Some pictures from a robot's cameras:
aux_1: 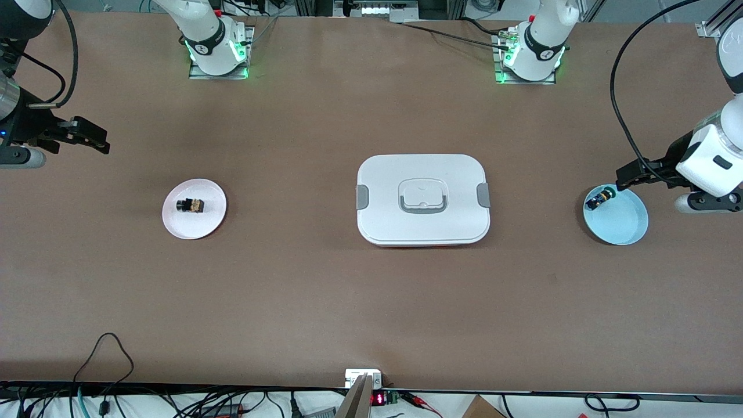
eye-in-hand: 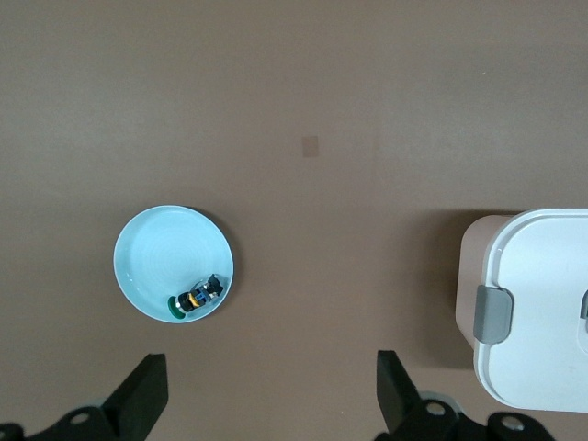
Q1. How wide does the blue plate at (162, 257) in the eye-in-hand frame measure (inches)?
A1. 7

